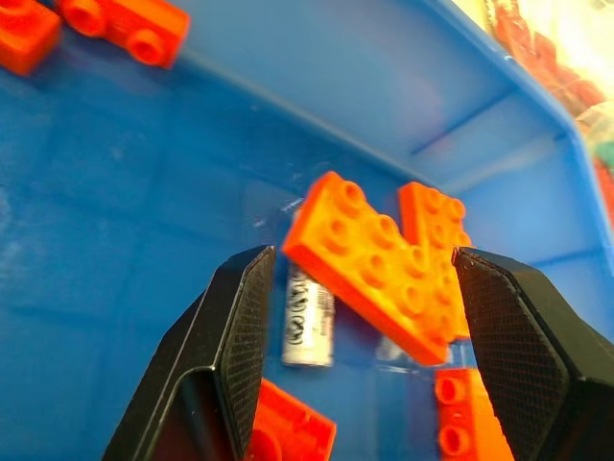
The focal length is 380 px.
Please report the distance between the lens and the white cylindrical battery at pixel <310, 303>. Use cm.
11.8
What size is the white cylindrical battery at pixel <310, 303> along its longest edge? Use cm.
2.6
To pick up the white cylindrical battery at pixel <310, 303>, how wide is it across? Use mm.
15
